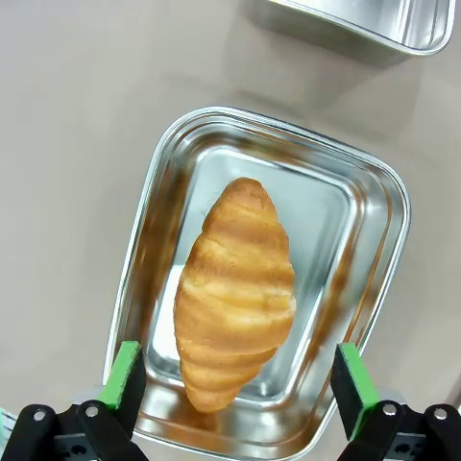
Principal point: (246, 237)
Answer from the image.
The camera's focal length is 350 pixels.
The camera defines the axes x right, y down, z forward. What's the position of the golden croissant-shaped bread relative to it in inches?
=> (-0.3, 1.6, 7.0)
